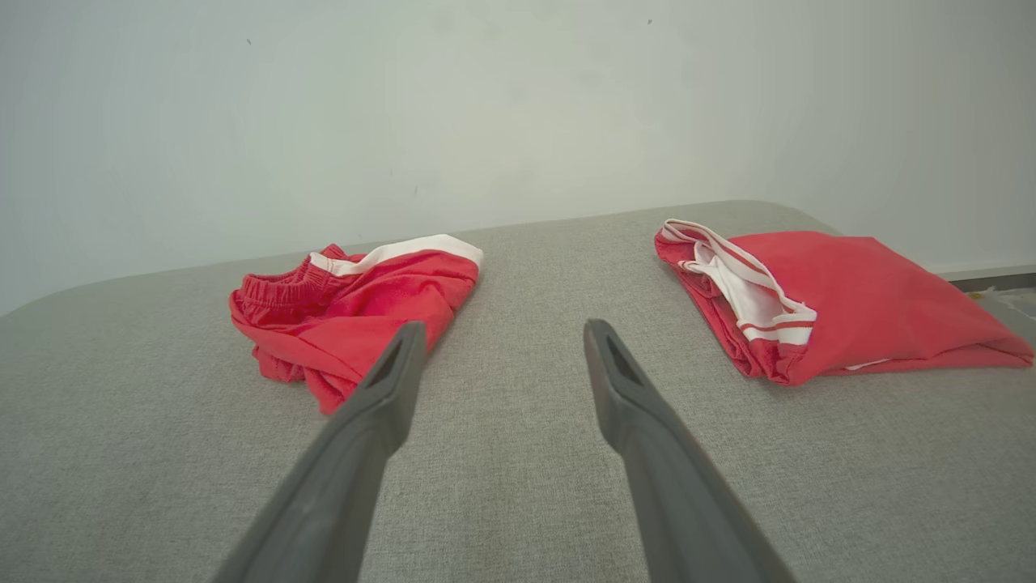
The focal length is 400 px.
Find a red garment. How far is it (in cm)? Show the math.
Position in the image: (286, 304)
Edge pixels: (259, 363), (454, 238)
Apparent size = √((454 - 259)² + (363 - 238)²) = 232 px
Real size ≈ 17.6 cm
Distance = focal length · real size / apparent size = 400 · 17.6 / 232 = 30.3 cm
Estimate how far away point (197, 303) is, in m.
0.377
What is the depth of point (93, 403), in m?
0.273
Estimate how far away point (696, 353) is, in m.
0.266
